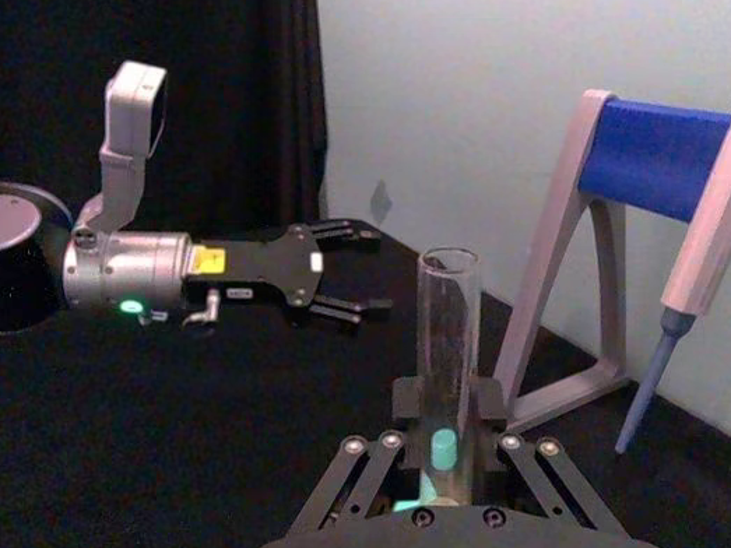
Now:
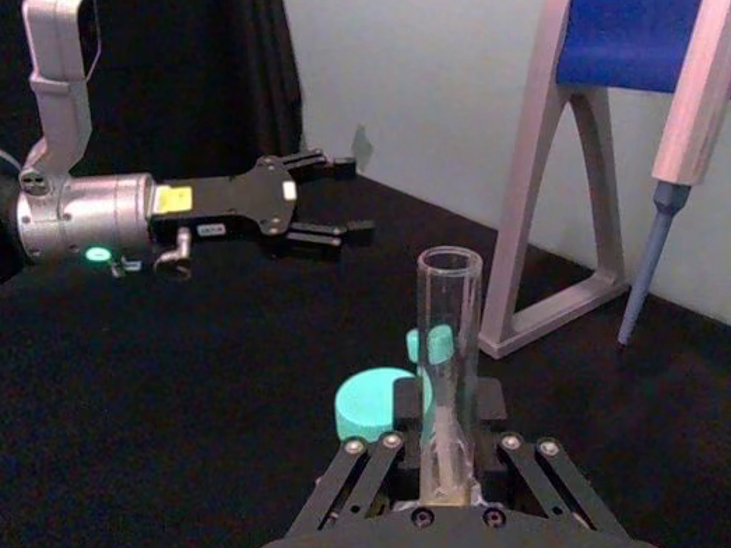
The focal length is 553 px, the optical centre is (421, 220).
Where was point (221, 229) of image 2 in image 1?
[248, 294]
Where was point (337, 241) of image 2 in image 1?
[357, 318]
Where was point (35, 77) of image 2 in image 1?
[105, 150]
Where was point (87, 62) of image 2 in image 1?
[152, 139]
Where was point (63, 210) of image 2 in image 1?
[106, 264]
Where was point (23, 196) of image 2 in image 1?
[72, 247]
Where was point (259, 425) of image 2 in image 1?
[262, 489]
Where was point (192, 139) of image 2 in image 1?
[218, 175]
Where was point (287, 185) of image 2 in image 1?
[314, 256]
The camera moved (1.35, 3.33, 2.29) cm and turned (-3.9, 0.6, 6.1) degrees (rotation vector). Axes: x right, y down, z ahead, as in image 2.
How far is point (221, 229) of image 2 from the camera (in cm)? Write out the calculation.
Match in image 1: (248, 294)
Lens distortion: small
Without the rotation = (248, 294) rotated by (3.9, -0.6, -6.1) degrees = (250, 274)
Shift in y = 274 - 229 = 45 px
Pixels from centre = 274 - 220 = 54 px
Depth = (focal length * move down - pixels from centre * move ahead) / shift = (553 * 3.33 - 54 * 2.29) / 45 = (1841.49 - 123.66) / 45 = 1717.83 / 45 = 38.2 cm
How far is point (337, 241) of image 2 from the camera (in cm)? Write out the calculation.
Match in image 1: (357, 318)
Lens distortion: small
Without the rotation = (357, 318) rotated by (3.9, -0.6, -6.1) degrees = (361, 286)
Shift in y = 286 - 241 = 45 px
Pixels from centre = 286 - 220 = 66 px
Depth = (focal length * move down - pixels from centre * move ahead) / shift = (553 * 3.33 - 66 * 2.29) / 45 = (1841.49 - 151.14) / 45 = 1690.35 / 45 = 37.6 cm
